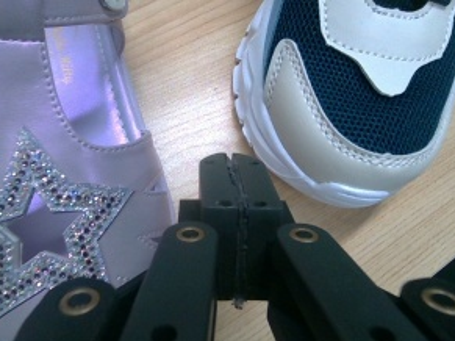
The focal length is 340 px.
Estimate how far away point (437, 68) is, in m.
0.123
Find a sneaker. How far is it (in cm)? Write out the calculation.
Pixel: (347, 71)
Edges: (235, 104), (454, 104)
Apparent size = 454 − 235 = 219 px
True size ≈ 8.5 cm
Distance from the camera = focal length × true size / apparent size = 340 × 8.5 / 219 = 13.2 cm
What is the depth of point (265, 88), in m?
0.135
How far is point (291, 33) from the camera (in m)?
0.125
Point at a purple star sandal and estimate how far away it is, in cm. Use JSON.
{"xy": [78, 152], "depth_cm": 10.6}
